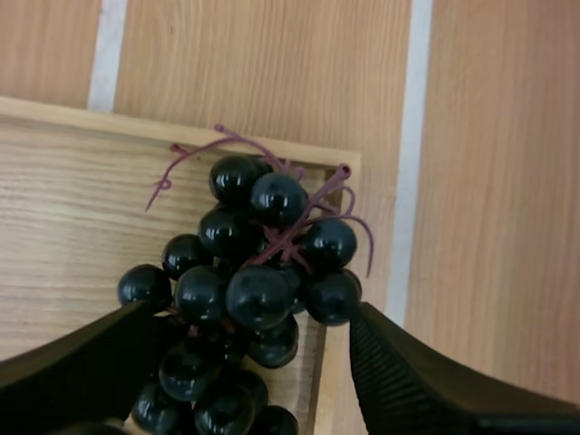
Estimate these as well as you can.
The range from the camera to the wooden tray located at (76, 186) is 16.3 cm.
